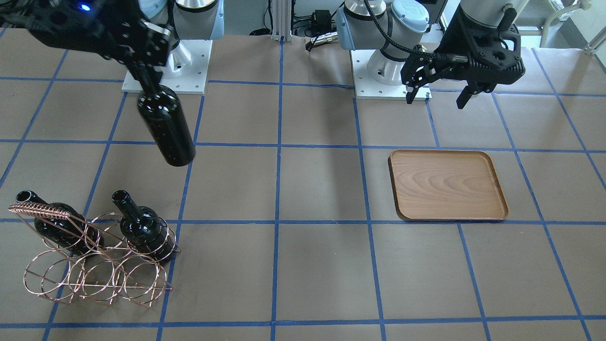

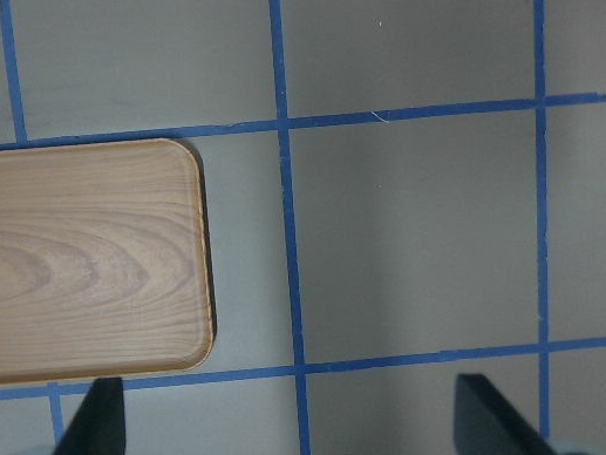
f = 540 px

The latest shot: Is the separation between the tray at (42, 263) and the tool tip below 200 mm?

no

